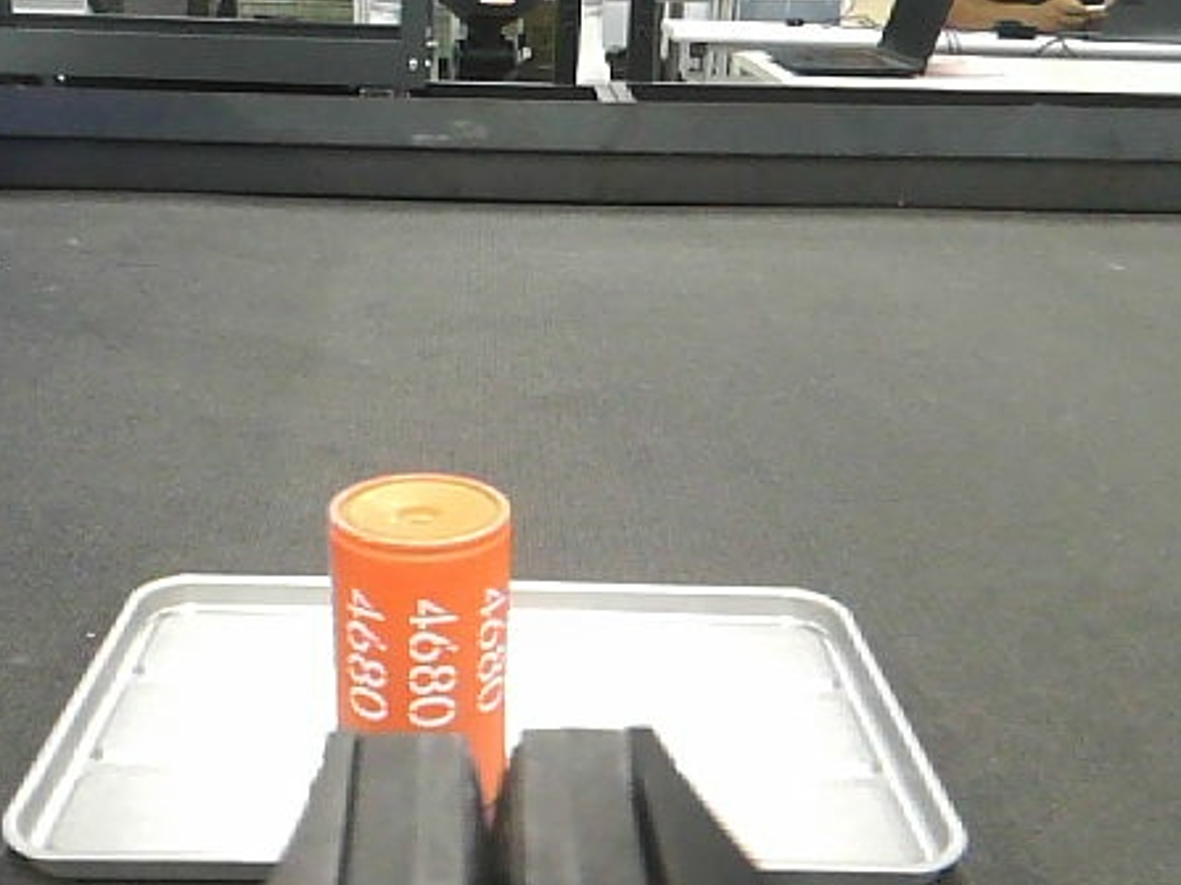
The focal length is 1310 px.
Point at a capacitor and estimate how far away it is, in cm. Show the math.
Position in the image: (418, 614)
Endpoints: (336, 641), (508, 641)
Size in pixels = 508 - 336 = 172 px
Real size ~ 3.9 cm
Distance from the camera = focal length * real size / size in pixels = 1310 * 3.9 / 172 = 29.7 cm
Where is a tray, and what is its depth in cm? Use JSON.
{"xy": [688, 717], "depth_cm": 38.1}
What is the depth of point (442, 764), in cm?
10.3
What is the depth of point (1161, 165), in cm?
100.1
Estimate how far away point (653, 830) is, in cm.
9.4
